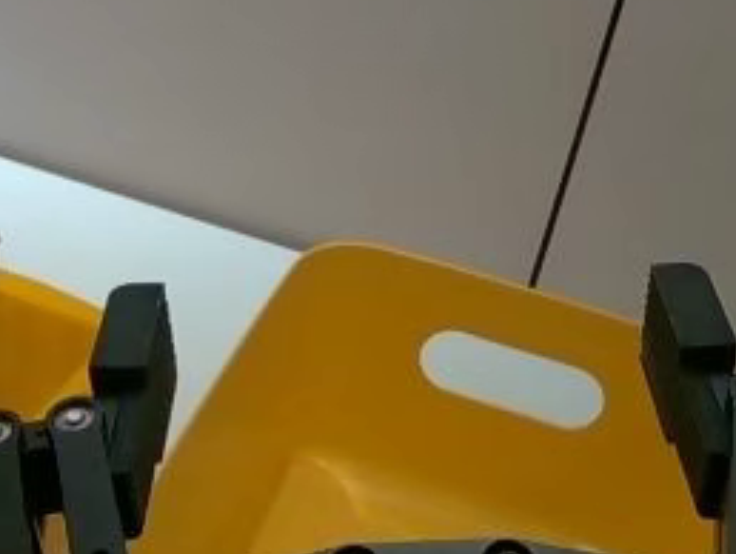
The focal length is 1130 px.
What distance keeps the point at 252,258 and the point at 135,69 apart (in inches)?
5.21

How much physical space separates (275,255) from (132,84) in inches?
5.27

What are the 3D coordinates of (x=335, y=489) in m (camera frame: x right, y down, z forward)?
(-0.015, 0.095, 0.527)

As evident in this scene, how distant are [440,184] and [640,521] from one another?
22.9 centimetres

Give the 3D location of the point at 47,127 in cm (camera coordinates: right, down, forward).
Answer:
(-20.1, -9.4, 69.5)

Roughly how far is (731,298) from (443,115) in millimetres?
197

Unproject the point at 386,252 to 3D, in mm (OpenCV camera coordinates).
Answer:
(8, -11, 486)

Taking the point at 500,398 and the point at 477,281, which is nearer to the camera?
the point at 477,281

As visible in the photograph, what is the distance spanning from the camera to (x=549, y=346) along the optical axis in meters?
0.491

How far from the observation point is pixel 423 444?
0.526 meters

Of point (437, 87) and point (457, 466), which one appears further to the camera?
point (437, 87)

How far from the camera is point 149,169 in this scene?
0.696 metres

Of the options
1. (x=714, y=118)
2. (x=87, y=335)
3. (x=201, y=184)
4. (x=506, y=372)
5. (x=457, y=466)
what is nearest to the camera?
(x=87, y=335)

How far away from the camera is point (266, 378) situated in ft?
1.515

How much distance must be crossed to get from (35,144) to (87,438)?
584mm

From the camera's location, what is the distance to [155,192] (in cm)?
70.4

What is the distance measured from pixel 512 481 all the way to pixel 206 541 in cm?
15.4

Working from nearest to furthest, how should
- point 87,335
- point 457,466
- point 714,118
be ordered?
point 87,335 → point 457,466 → point 714,118

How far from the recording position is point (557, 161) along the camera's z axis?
631 millimetres

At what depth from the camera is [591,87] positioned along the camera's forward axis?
603mm

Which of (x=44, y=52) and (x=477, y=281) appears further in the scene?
(x=44, y=52)

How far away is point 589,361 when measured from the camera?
0.490 meters

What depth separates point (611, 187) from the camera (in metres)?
0.632
